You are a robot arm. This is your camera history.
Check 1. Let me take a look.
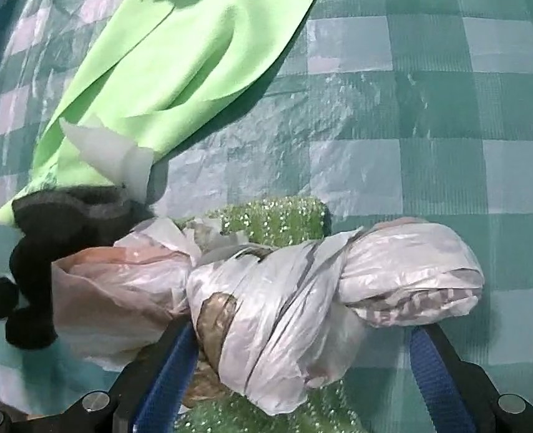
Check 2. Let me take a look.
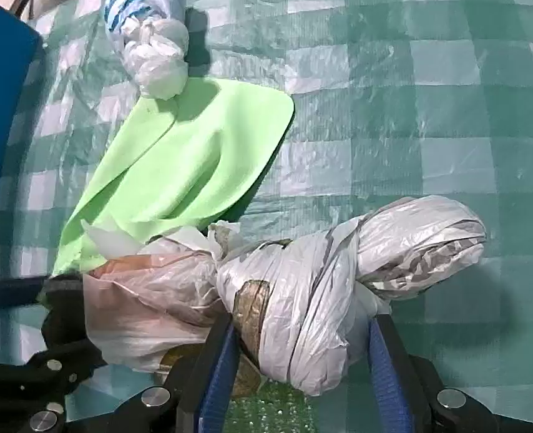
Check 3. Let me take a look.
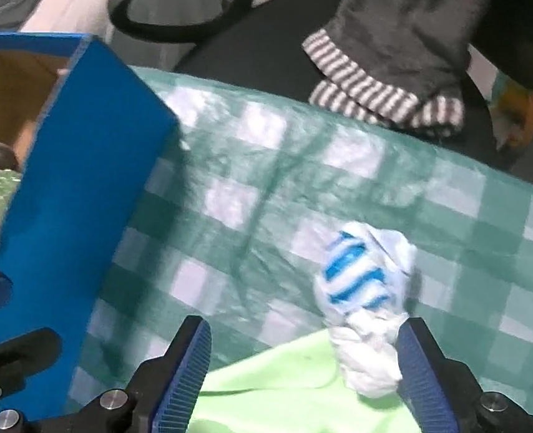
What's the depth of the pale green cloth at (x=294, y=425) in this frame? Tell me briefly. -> 21.1 cm, roughly.
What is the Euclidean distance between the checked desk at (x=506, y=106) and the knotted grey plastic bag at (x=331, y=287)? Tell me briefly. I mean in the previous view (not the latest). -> Roughly 13.9 cm.
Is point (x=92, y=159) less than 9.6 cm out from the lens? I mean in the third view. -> Nope.
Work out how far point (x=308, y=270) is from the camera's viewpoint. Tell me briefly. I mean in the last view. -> 23.5 cm, roughly.
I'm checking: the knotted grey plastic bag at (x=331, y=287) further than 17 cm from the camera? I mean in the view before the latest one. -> Nope.
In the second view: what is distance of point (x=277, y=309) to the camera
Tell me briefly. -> 10.6 cm, roughly.
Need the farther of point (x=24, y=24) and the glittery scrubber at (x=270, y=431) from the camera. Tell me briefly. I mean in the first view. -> I think point (x=24, y=24).
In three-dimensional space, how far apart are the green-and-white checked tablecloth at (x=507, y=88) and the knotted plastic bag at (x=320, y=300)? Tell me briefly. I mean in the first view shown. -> Best guess: 11.8 cm.
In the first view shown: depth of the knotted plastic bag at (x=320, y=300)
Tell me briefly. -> I'd estimate 10.2 cm.
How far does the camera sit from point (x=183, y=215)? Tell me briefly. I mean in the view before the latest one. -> Estimated at 20.8 cm.
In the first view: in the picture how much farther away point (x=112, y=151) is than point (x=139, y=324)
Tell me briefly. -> Point (x=112, y=151) sits 4.2 cm further back.
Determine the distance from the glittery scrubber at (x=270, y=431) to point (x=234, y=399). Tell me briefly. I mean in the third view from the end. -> Around 2.1 cm, point to point.
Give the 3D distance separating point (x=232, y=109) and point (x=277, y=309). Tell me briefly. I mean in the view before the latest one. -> I'd say 13.7 cm.
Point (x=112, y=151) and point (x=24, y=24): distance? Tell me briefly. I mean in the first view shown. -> Approximately 16.5 cm.
